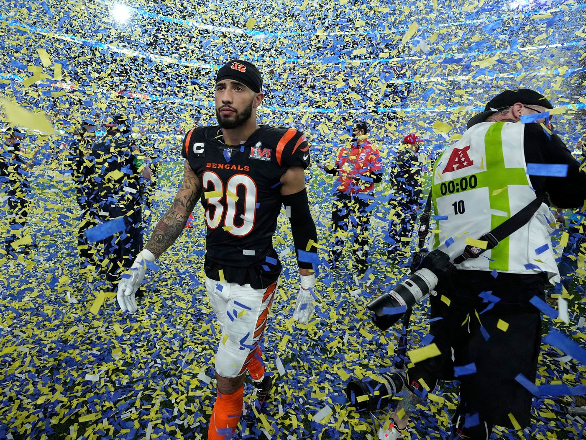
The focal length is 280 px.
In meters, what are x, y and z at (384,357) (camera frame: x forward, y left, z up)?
(3.28, -1.05, -1.59)

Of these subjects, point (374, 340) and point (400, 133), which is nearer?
point (374, 340)

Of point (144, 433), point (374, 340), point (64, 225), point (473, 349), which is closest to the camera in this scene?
point (473, 349)

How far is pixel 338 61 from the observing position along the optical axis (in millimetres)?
11431

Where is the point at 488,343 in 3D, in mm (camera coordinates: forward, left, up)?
(1753, -1187, -755)

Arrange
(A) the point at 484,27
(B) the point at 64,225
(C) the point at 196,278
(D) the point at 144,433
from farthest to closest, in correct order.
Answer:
(A) the point at 484,27 → (B) the point at 64,225 → (C) the point at 196,278 → (D) the point at 144,433

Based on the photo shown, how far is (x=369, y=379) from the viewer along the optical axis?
9.25 ft

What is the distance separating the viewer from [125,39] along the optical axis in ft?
40.2

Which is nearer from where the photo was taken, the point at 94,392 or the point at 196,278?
the point at 94,392

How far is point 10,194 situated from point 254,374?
19.8 ft

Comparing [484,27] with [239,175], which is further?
[484,27]

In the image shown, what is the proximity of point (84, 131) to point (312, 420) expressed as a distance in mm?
4703

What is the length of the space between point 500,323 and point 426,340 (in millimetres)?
467

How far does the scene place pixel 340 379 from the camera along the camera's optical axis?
296cm

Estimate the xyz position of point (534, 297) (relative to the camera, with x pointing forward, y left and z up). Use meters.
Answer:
(1.70, -1.41, -0.46)

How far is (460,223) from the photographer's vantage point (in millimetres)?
1972

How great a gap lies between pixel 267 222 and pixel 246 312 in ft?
2.13

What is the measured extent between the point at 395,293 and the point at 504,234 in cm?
76

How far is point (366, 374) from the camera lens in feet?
9.84

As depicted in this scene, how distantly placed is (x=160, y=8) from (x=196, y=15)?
5.38ft

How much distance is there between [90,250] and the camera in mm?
4746

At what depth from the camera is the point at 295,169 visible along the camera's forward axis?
197 cm

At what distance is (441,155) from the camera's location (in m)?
2.28
